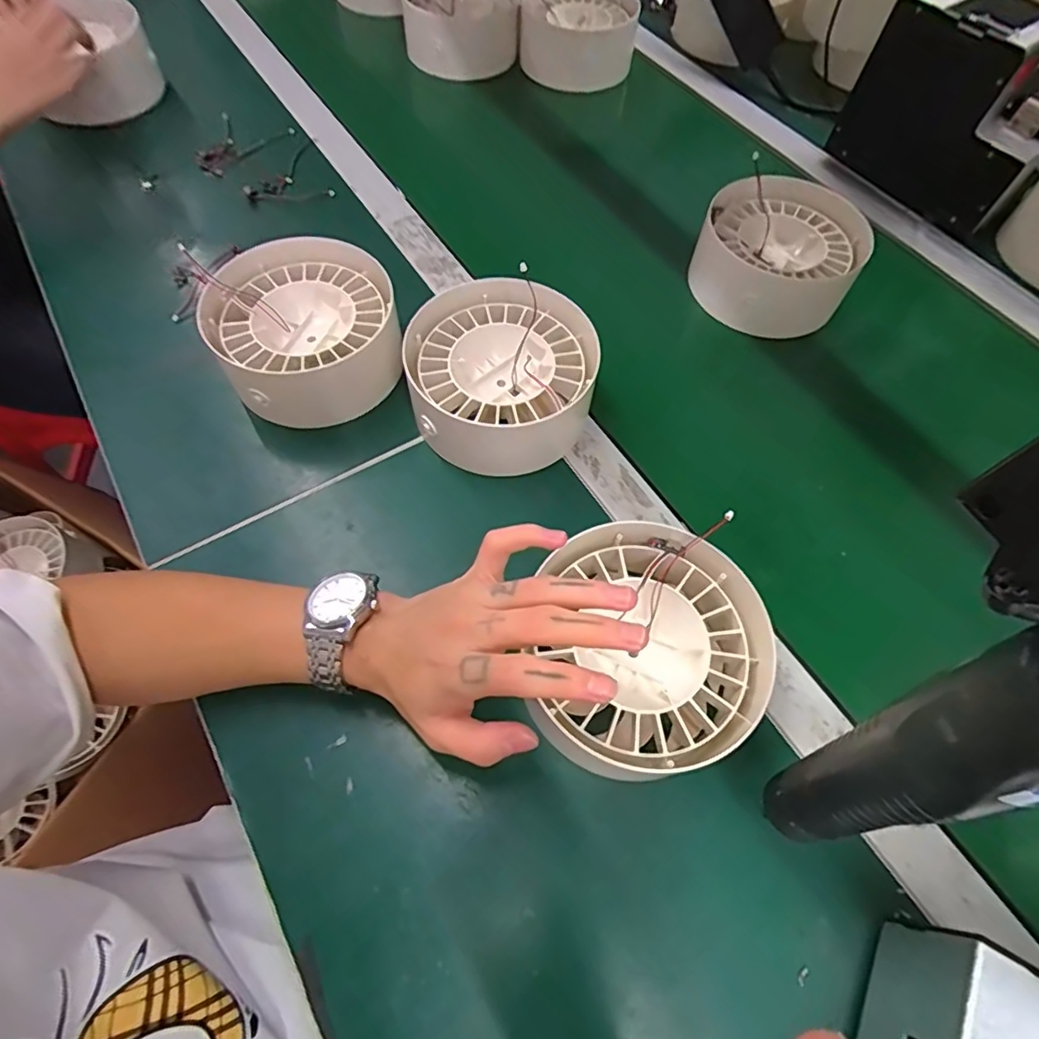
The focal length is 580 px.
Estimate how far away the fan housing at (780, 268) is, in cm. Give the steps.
Edge pixels: (690, 258), (870, 257)
Real span ≈ 16.6 cm
Span in pixels = √((870 - 690)² + (258 - 257)²) = 180 px
Distance from the camera = focal length × real span / span in pixels = 580 × 16.6 / 180 = 53.5 cm
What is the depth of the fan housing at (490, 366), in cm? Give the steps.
Edge pixels: (402, 360), (601, 360)
Real span ≈ 15.3 cm
Span in pixels = 601 - 402 = 199 px
Distance from the camera = focal length × real span / span in pixels = 580 × 15.3 / 199 = 44.6 cm
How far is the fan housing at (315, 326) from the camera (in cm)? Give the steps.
Edge pixels: (197, 328), (400, 328)
Real span ≈ 16.1 cm
Span in pixels = 400 - 197 = 203 px
Distance from the camera = focal length × real span / span in pixels = 580 × 16.1 / 203 = 46.0 cm
